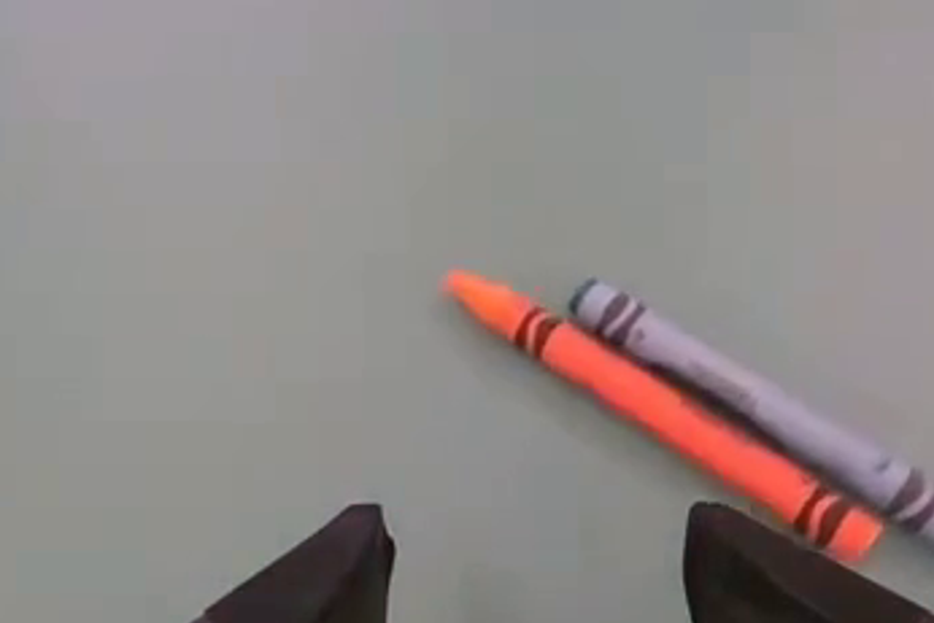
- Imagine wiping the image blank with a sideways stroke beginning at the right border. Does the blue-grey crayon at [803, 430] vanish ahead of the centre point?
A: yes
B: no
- A
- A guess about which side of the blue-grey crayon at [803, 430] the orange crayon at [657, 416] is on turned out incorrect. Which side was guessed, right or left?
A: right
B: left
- A
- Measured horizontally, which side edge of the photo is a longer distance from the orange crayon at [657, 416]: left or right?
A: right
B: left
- B
